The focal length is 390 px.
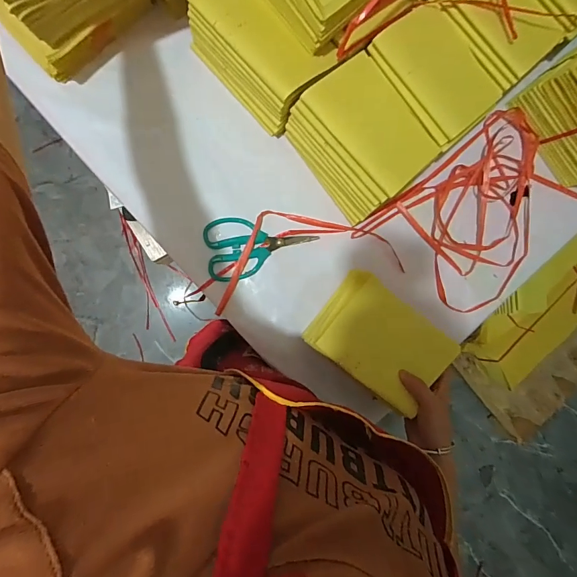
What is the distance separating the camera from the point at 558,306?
1305 mm

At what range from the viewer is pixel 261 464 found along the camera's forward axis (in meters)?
0.212

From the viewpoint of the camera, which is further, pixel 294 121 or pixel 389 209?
pixel 389 209

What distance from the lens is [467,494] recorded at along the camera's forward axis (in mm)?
1666

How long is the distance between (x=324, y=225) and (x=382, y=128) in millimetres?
146

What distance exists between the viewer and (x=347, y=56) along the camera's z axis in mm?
478

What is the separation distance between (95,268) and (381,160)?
121.5cm

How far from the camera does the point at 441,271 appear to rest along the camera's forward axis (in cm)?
57.8

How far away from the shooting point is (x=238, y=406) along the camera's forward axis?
24.9 cm

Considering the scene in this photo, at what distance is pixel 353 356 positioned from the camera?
0.470 metres

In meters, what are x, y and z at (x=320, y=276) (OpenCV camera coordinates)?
(0.046, -0.018, 0.559)

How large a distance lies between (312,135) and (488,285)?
0.350 metres

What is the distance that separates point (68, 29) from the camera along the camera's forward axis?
1.429 ft

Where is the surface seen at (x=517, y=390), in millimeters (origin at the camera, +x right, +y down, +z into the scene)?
(864, 383, 1456)

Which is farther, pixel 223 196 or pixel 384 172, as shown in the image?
pixel 223 196

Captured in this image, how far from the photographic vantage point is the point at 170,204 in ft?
1.722

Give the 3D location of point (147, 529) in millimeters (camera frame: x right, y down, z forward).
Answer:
(-57, 98, 156)

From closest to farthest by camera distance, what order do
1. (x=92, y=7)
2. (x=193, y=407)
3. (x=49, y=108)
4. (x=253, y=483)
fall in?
(x=253, y=483) → (x=193, y=407) → (x=92, y=7) → (x=49, y=108)

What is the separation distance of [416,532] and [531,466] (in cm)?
178.9

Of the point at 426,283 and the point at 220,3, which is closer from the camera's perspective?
the point at 220,3

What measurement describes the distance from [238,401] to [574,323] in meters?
1.518

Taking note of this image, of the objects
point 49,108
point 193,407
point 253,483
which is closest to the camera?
point 253,483

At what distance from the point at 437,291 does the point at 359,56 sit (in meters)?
0.336
